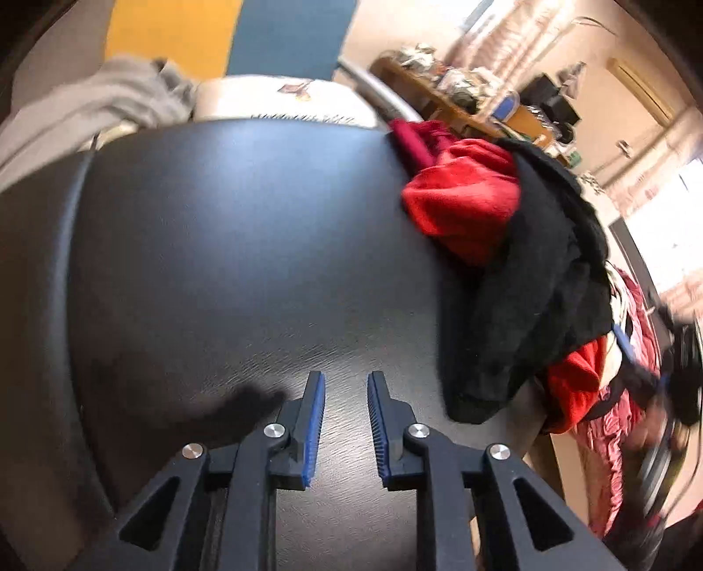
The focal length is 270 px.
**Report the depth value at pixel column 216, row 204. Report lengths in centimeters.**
Approx. 22.2 cm.

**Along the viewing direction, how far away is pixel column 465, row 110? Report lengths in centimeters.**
Approx. 84.2 cm.

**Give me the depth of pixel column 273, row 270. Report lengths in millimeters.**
Approx. 218 mm.

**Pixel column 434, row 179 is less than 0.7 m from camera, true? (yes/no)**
Yes.

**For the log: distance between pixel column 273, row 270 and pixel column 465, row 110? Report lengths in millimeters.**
Approx. 1152 mm.

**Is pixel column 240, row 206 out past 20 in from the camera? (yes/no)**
No.

